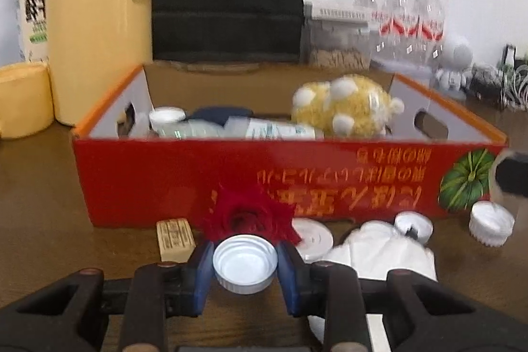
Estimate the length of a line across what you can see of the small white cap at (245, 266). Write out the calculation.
Actual size ≈ 2.3 cm
Opposite edges: (245, 234), (245, 294)
Apparent size = 294 - 234 = 60 px
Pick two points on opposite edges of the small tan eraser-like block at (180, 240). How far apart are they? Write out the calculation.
Actual size ≈ 2.2 cm
Opposite edges: (159, 244), (193, 238)
Apparent size = sqrt((193 - 159)^2 + (244 - 238)^2) = 35 px
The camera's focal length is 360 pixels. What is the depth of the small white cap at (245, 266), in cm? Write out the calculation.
Distance = focal length * actual size / apparent size = 360 * 2.3 / 60 = 13.8 cm
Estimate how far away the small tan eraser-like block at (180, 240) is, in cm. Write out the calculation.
Distance = focal length * actual size / apparent size = 360 * 2.2 / 35 = 22.6 cm
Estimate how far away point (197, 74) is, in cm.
41.5
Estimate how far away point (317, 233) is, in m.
0.23
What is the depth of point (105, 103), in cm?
26.8
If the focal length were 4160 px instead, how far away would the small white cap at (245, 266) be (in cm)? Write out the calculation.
Distance = focal length * actual size / apparent size = 4160 * 2.3 / 60 = 159.5 cm
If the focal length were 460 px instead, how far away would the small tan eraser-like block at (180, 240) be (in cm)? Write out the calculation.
Distance = focal length * actual size / apparent size = 460 * 2.2 / 35 = 28.9 cm
